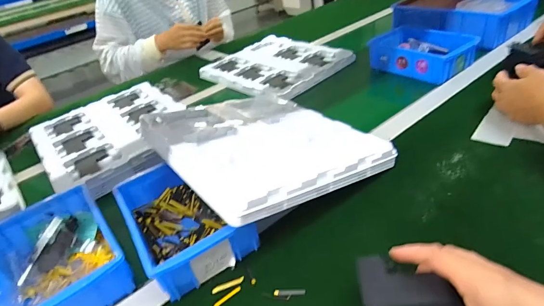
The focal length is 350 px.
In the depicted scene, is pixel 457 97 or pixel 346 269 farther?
pixel 457 97

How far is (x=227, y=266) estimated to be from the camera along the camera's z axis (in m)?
0.418

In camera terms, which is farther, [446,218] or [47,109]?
[47,109]

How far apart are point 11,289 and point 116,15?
941 mm

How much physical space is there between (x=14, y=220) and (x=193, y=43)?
0.781m

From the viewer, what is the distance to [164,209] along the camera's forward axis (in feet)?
1.676

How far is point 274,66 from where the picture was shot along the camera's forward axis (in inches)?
36.53

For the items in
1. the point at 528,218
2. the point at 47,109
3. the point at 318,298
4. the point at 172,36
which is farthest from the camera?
the point at 172,36

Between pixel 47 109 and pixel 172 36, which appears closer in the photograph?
pixel 47 109

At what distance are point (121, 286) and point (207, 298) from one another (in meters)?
0.106

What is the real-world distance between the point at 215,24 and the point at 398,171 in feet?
2.955

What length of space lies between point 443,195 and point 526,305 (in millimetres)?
218

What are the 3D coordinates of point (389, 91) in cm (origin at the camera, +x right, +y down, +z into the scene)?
(31.7, -16.6, 93.1)

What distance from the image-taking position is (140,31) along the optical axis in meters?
1.177

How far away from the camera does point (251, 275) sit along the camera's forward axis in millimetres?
405

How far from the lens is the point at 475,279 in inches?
11.21

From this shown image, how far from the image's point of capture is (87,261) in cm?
45.3

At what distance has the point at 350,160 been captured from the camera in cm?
48.0

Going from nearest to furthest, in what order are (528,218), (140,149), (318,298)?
(318,298), (528,218), (140,149)

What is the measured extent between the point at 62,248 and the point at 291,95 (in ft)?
1.703

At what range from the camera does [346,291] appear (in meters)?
0.368

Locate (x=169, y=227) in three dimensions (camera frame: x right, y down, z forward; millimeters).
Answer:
(-145, 106, 489)

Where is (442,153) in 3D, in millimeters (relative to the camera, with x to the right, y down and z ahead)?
(266, 1, 540)
